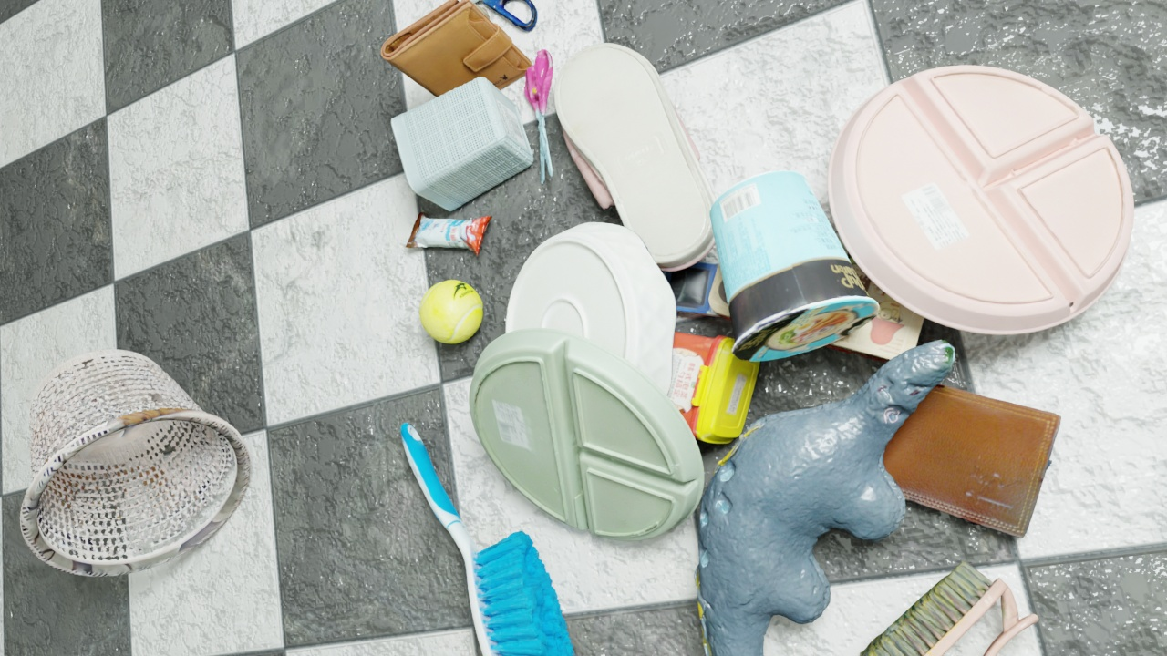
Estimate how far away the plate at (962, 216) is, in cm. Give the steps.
Opposite edges: (829, 203), (1134, 205)
Real span ≈ 23.1 cm
Span in pixels = √((1134 - 829)² + (205 - 203)²) = 305 px
Focal length ≈ 840 px
Depth = focal length × real span / span in pixels = 840 × 23.1 / 305 = 63.6 cm
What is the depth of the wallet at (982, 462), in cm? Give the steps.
Opposite edges: (887, 443), (1039, 492)
Real span ≈ 12.6 cm
Span in pixels = √((1039 - 887)² + (492 - 443)²) = 160 px
Depth = focal length × real span / span in pixels = 840 × 12.6 / 160 = 66.2 cm
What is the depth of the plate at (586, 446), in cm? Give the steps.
Opposite edges: (487, 346), (681, 521)
Real span ≈ 22.6 cm
Span in pixels = √((681 - 487)² + (521 - 346)²) = 261 px
Depth = focal length × real span / span in pixels = 840 × 22.6 / 261 = 72.7 cm
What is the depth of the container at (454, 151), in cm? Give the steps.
Opposite edges: (404, 173), (519, 117)
Real span ≈ 13.3 cm
Span in pixels = √((519 - 404)² + (173 - 117)²) = 128 px
Depth = focal length × real span / span in pixels = 840 × 13.3 / 128 = 87.3 cm
